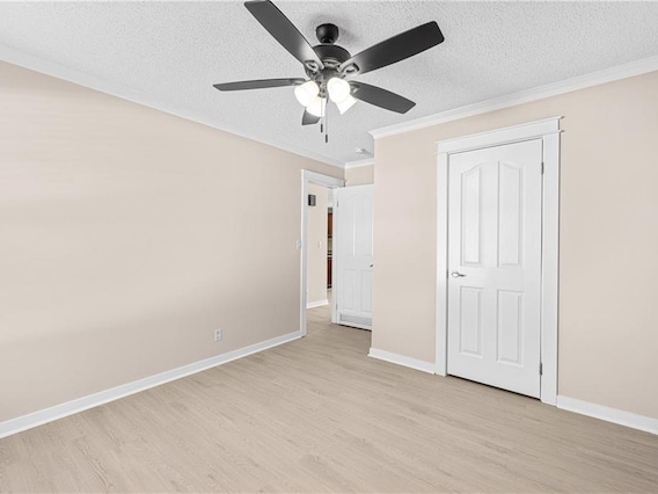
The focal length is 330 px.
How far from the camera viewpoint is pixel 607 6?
173 centimetres

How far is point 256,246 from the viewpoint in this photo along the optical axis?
3.85 m

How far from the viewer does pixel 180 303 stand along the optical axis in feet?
10.2

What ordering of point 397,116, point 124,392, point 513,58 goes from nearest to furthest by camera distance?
point 513,58
point 124,392
point 397,116

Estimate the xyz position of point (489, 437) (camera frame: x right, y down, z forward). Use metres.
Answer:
(1.05, 1.24, 2.18)

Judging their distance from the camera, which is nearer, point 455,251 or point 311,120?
point 311,120

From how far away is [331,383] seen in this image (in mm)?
3018

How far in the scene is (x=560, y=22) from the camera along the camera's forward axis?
73.3 inches

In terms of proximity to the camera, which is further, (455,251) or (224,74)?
(455,251)

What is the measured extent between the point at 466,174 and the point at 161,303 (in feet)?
9.83

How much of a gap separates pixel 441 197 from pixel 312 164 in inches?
79.0

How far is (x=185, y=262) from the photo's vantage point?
317cm

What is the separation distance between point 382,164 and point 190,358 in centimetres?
279

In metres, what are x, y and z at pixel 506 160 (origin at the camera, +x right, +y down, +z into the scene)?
(1.51, -0.73, 2.84)

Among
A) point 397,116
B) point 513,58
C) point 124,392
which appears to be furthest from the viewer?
point 397,116

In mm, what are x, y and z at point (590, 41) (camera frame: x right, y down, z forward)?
(1587, -1250, 2027)

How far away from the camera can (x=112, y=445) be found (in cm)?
207

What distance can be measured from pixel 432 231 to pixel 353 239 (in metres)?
1.88

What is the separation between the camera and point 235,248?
143 inches

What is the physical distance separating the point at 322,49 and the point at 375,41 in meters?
0.46

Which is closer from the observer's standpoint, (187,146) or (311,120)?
(311,120)

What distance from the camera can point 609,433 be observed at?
7.32 ft

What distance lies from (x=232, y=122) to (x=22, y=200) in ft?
6.16
